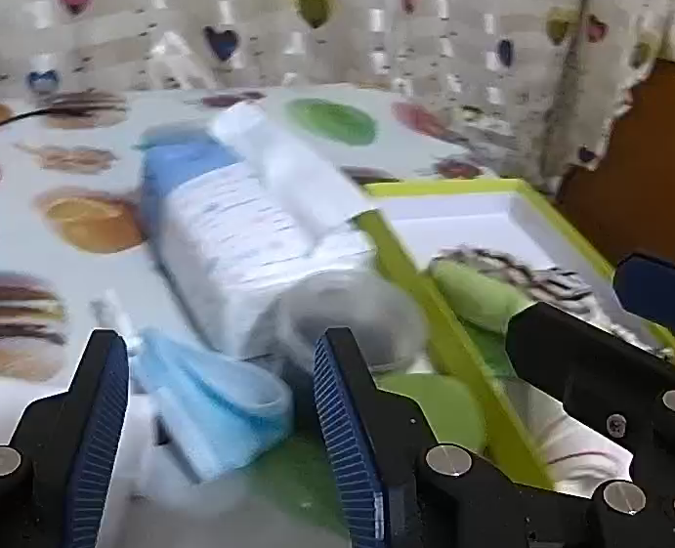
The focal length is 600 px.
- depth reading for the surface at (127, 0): 0.626m
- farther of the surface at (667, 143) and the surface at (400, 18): the surface at (667, 143)
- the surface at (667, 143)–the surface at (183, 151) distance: 0.975m
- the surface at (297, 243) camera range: 0.306m
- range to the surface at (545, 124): 1.103m
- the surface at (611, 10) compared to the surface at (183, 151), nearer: the surface at (183, 151)
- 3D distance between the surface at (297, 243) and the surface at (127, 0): 0.495m
